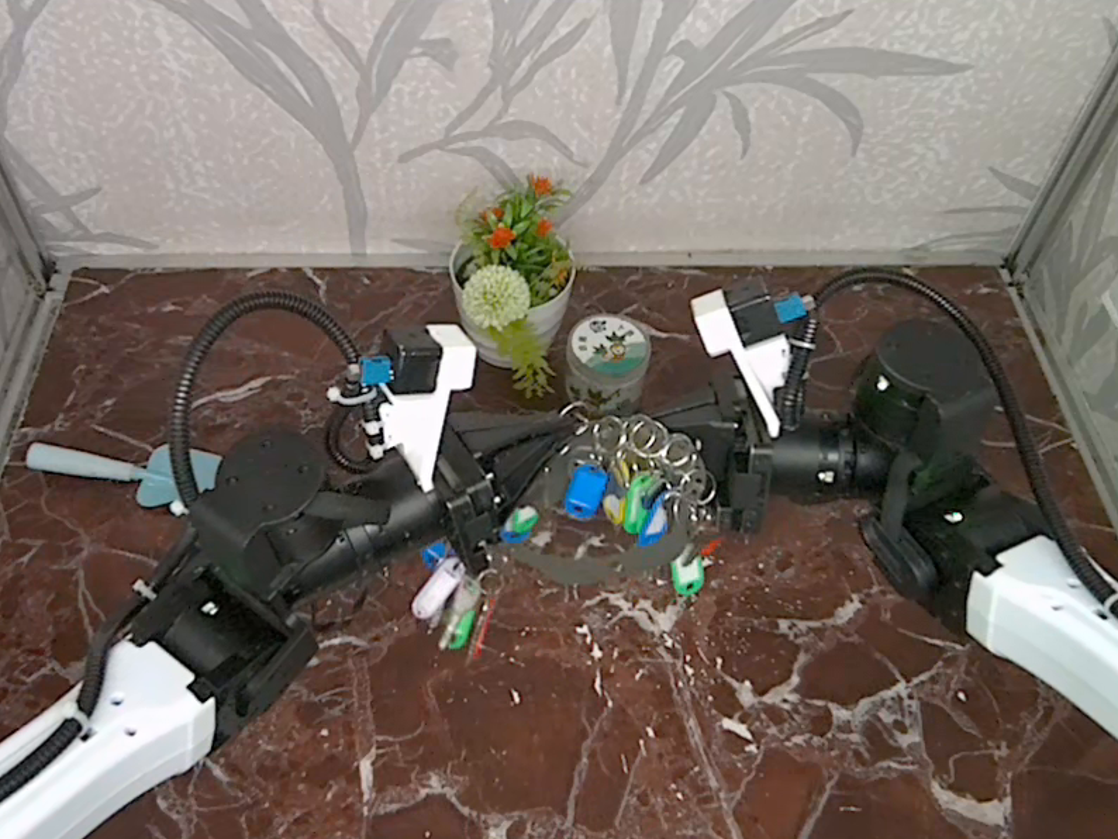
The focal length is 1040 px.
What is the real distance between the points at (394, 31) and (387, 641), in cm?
60.0
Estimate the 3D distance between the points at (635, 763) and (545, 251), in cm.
49.3
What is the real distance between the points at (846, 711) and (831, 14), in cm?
67.1
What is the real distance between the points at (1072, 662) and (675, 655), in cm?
43.7
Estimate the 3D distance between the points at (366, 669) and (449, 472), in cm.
39.3
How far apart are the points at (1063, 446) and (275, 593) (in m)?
0.88
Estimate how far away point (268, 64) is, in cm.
107.9
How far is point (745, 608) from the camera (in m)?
0.96
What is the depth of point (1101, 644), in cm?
51.4
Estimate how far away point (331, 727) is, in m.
0.89
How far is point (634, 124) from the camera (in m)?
1.14
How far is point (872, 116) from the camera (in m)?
1.14
